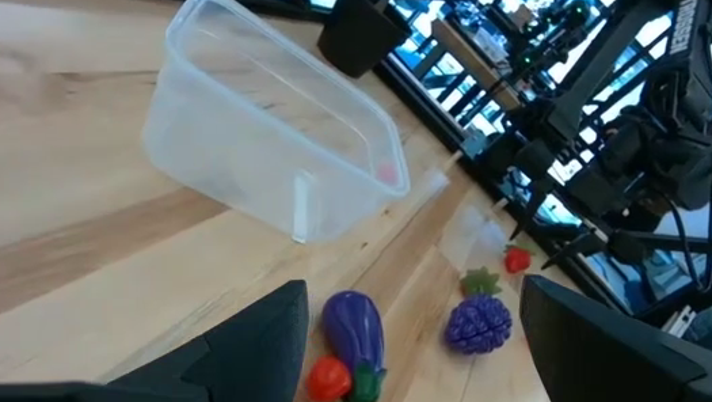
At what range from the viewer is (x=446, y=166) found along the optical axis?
27.05 inches

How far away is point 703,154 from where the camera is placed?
430mm

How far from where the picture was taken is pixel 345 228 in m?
0.315

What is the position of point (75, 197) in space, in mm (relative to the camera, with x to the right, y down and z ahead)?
(-148, -2, 235)

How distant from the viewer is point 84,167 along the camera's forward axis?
25.1 cm

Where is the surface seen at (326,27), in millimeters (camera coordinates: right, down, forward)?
(-43, -252, 652)

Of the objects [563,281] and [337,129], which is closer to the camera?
[337,129]

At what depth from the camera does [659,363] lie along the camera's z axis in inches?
2.35

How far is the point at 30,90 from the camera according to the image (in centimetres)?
26.2

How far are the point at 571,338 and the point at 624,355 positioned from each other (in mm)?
15

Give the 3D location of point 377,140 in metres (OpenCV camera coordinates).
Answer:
(0.018, -0.050, 0.367)

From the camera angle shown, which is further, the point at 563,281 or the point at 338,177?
the point at 563,281

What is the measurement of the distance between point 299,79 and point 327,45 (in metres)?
0.333

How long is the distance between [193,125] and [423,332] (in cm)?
23.5

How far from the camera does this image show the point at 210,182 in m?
0.286

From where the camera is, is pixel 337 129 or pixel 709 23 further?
pixel 709 23

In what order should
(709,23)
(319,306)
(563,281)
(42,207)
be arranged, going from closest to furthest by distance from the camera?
(42,207)
(319,306)
(709,23)
(563,281)

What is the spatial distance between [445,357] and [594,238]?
11.25 inches

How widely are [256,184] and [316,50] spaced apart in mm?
421

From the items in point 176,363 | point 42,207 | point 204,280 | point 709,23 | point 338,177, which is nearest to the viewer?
point 176,363

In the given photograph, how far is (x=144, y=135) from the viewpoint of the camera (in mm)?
273

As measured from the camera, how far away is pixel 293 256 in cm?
31.5

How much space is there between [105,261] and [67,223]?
0.027 meters
